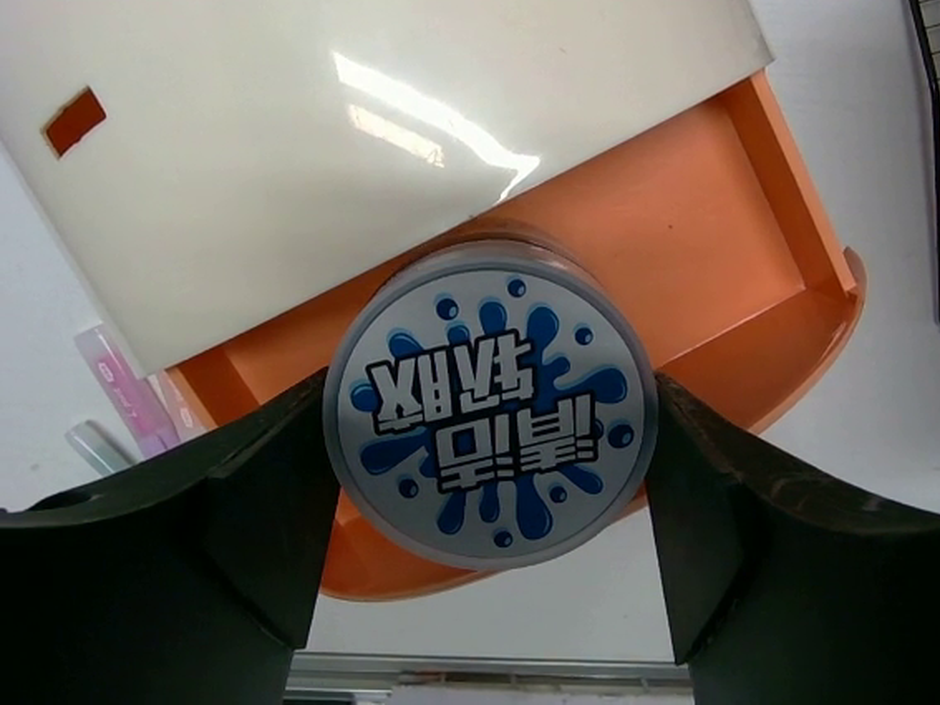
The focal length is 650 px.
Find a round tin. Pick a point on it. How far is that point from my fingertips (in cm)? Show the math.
Where the fingertips would meet: pixel (494, 386), depth ≈ 14.9 cm
Round tin: pixel (491, 385), depth ≈ 12.0 cm
Ahead = object depth - fingertip depth = 12.0 - 14.9 = -2.9 cm
Right of the fingertips ≈ 0.0 cm
Down from the fingertips ≈ -0.3 cm
Straight-line distance = sqrt(ahead^2 + right^2 + down^2) = sqrt((-2.9)^2 + 0.0^2 + (-0.3)^2) = 2.9 cm
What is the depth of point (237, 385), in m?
0.21
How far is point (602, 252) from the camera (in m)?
0.21
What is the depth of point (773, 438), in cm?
42.3
